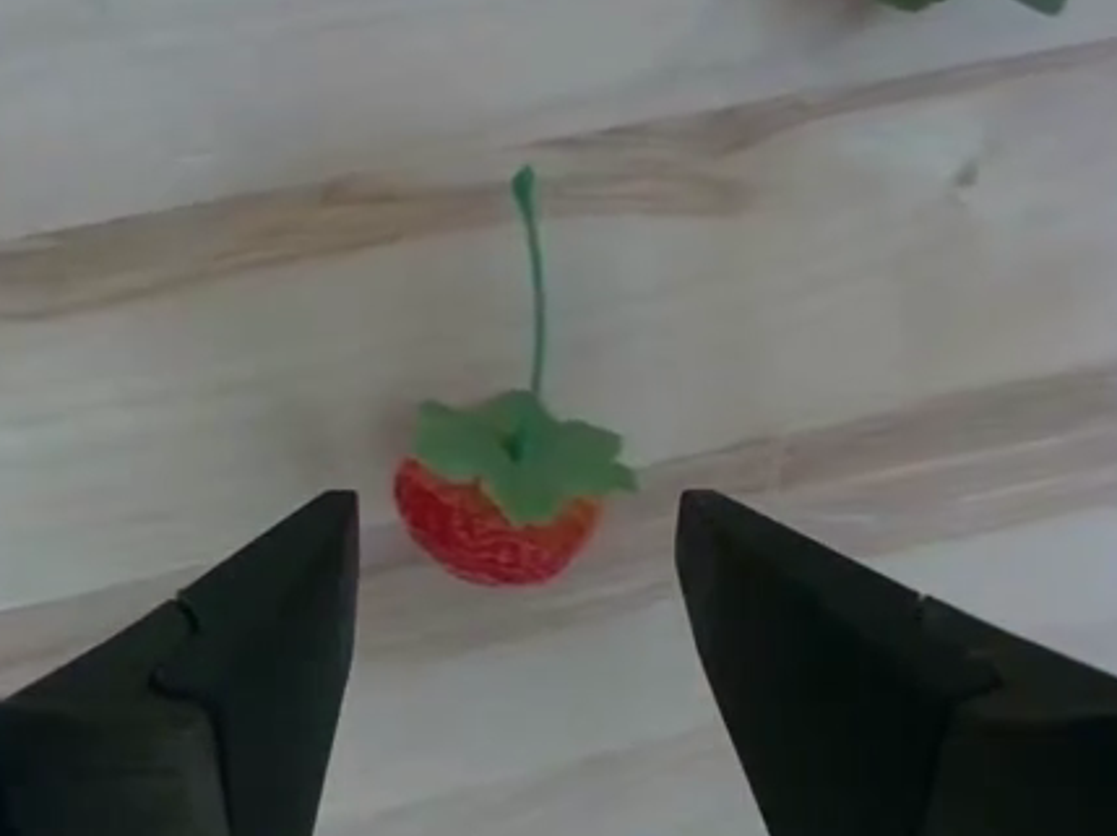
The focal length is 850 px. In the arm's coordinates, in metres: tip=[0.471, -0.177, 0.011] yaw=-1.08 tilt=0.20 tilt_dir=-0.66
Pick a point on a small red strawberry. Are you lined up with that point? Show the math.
Small red strawberry: pixel (496, 503)
Going straight down, the gripper lands at: (527, 534)
Error right in the picture ≈ -0.005 m
Error up in the picture ≈ 0.006 m
Picture right, in the arm's axes = (cos(yaw), sin(yaw)) = (cos(-1.08), sin(-1.08)) = (0.471, -0.882)
Picture up, in the arm's axes = (-sin(yaw), cos(yaw)) = (0.882, 0.471)
Move = error right × picture right + error up × picture up = -0.005 × (0.471, -0.882) + 0.006 × (0.882, 0.471) = (0.003, 0.007) m
Goal = tip + move = (0.471, -0.177) + (0.003, 0.007) = (0.474, -0.170) m
Distance to move = √(0.003² + 0.007²) = 0.008 m
Lined up (within 0.02 m)? 0.008 < 0.02, so yes
